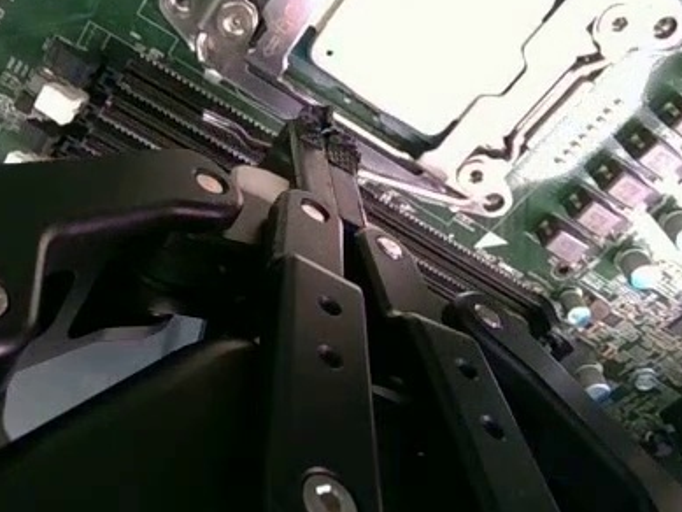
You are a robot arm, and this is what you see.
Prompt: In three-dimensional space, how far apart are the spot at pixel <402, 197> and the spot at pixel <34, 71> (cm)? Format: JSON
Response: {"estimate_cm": 9.8}

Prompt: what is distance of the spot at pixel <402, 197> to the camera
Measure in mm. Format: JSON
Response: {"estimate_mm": 184}

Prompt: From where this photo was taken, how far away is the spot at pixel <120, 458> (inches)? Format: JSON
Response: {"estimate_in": 2.6}

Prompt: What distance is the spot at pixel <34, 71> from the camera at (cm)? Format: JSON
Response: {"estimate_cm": 15.7}

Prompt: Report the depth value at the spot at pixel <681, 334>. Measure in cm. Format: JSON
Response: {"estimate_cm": 21.8}

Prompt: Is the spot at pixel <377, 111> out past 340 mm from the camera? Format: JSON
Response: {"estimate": false}

